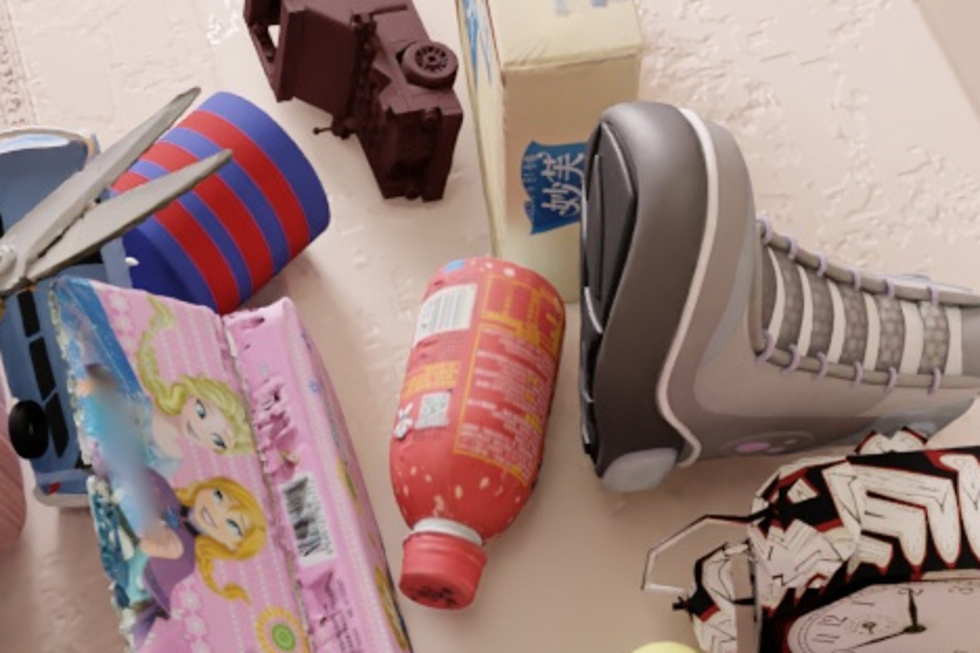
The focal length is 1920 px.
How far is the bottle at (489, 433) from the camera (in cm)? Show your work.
Opposite edges: (502, 259), (436, 608)
Real size ≈ 14.0 cm
Size in pixels = √((502 - 436)² + (608 - 259)²) = 355 px
Depth = focal length · real size / size in pixels = 1920 · 14.0 / 355 = 75.7 cm
